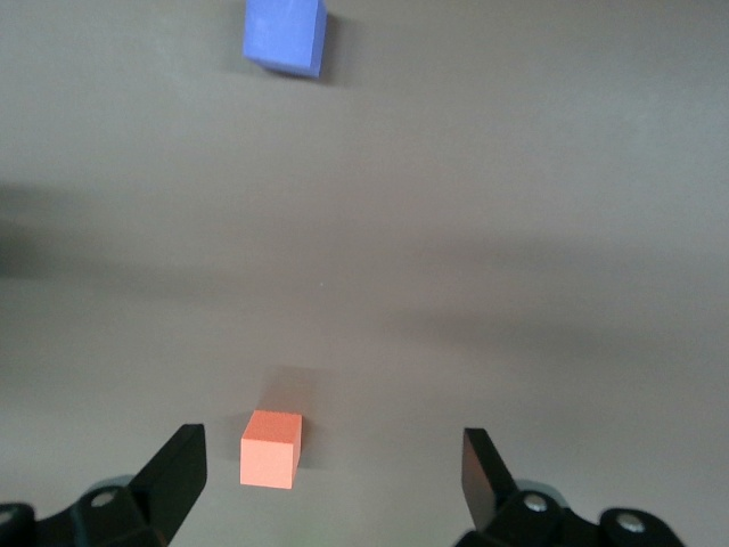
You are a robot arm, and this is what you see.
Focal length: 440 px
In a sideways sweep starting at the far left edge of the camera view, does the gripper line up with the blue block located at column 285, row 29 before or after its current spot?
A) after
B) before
B
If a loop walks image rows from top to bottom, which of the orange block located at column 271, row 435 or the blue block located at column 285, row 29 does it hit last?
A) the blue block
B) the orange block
B
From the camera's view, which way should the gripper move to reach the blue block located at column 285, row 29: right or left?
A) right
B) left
B
